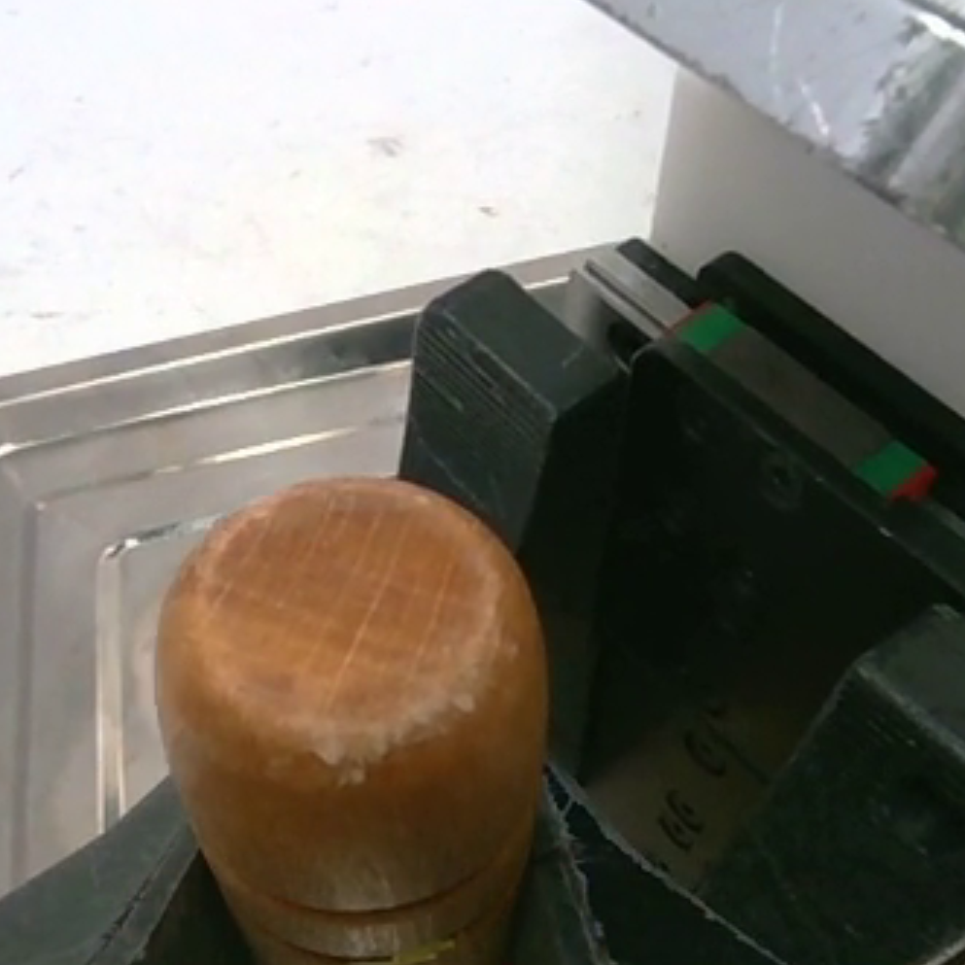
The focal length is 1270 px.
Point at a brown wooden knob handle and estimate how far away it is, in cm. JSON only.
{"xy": [348, 639], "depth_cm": 8.8}
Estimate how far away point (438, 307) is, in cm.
12.8
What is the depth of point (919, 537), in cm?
11.2
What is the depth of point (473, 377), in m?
0.128
